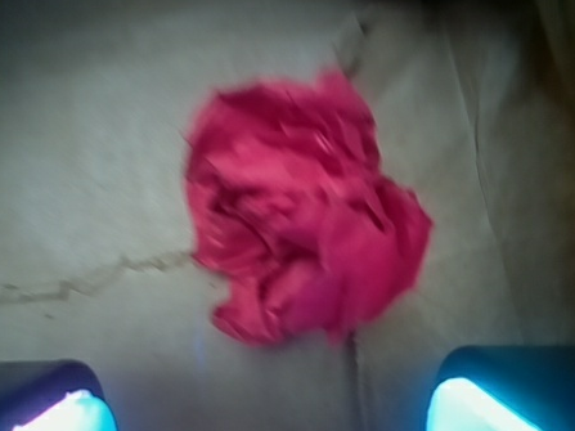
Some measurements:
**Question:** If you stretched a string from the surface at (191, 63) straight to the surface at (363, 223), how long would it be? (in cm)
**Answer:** 7.8cm

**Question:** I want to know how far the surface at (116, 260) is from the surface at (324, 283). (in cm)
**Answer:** 7.0cm

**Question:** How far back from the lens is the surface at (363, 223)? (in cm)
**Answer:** 8.0cm

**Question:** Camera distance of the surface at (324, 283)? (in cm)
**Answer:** 7.5cm

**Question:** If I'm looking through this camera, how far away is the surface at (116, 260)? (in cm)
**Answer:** 11.8cm

